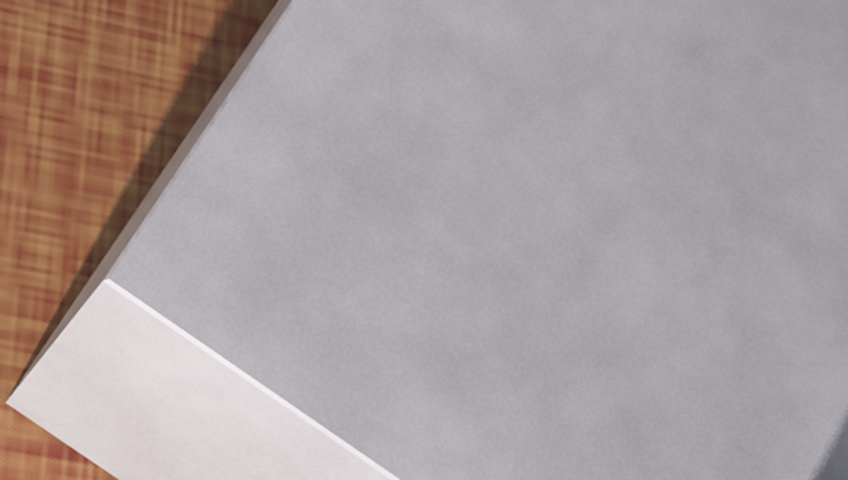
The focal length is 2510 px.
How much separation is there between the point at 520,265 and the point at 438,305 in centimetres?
2.5

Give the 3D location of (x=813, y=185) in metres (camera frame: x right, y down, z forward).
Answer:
(0.098, -0.014, 0.630)

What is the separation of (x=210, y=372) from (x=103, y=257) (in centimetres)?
9.1

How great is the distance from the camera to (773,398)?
0.60 m

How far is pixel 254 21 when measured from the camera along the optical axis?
0.68 m

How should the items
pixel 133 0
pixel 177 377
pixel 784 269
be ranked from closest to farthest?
1. pixel 177 377
2. pixel 784 269
3. pixel 133 0

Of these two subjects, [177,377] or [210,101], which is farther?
[210,101]

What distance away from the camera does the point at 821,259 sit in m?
0.62

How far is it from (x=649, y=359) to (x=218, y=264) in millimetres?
107

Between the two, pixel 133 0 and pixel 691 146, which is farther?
pixel 133 0

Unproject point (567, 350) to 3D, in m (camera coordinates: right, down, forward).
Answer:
(0.033, 0.026, 0.579)

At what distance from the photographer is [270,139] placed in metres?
0.57

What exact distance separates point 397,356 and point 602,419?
52 mm

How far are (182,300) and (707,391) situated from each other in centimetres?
13.1

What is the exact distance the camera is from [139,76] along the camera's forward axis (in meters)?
0.65

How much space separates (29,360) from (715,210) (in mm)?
171

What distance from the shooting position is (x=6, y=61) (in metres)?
0.64

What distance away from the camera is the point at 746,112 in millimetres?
631

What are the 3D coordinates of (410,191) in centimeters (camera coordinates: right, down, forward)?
(-0.3, -1.1, 57.9)

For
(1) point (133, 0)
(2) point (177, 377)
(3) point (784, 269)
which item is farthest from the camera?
(1) point (133, 0)

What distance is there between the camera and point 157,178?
64.3 centimetres

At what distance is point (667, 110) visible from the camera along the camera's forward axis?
24.41 inches

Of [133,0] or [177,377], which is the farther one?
[133,0]
